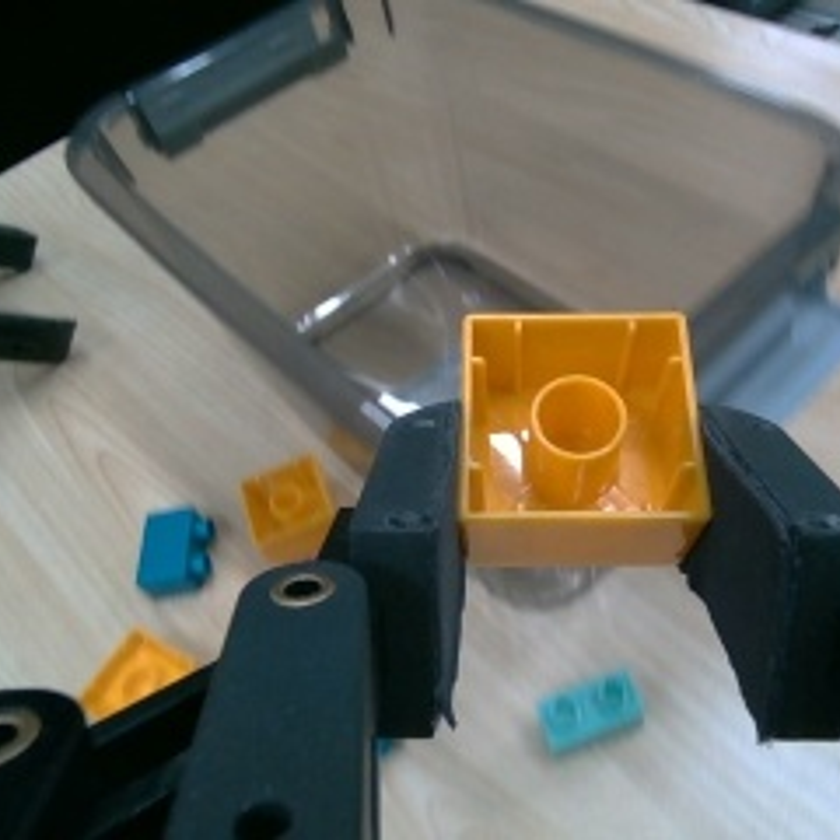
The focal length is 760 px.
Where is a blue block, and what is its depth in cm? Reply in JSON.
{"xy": [593, 708], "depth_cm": 23.6}
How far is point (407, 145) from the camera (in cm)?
36.6
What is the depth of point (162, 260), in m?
0.218
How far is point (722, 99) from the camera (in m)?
0.238
